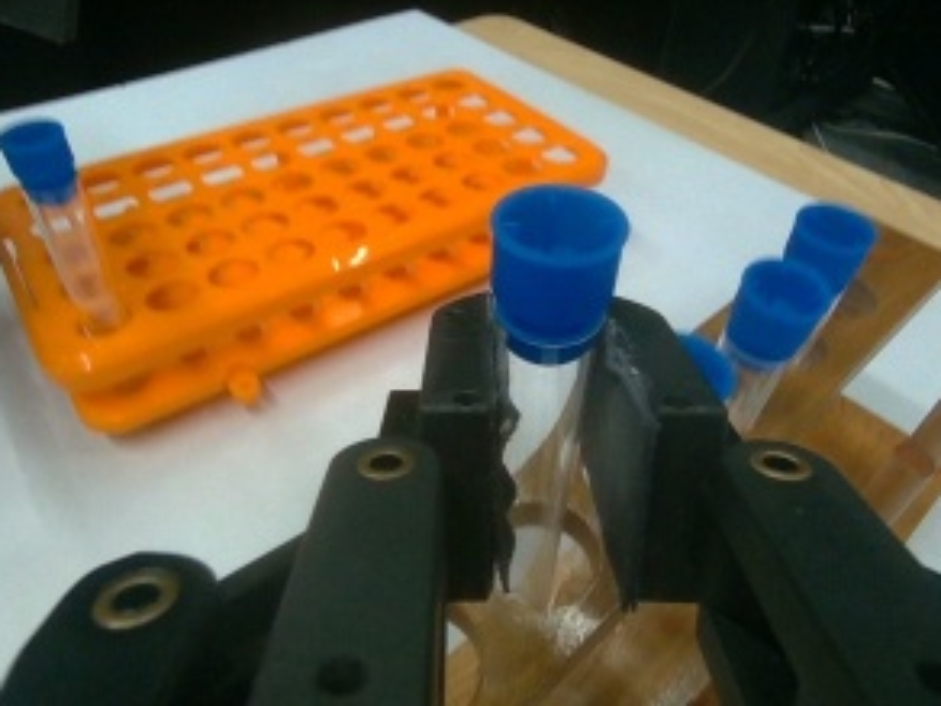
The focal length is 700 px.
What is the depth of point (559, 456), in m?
0.085
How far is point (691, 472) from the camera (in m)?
0.075
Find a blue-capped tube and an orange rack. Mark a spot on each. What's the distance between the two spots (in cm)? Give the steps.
Blue-capped tube: at (33, 146), depth ≈ 17.9 cm
Orange rack: at (291, 227), depth ≈ 27.3 cm
Difference in the image plane ≈ 4.3 cm
Depth difference = 27.3 − 17.9 = 9.4 cm
Straight-line distance = √(difference in the image plane² + depth difference²) = √(4.3² + 9.4²) = 10.3 cm
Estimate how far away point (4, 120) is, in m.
0.431
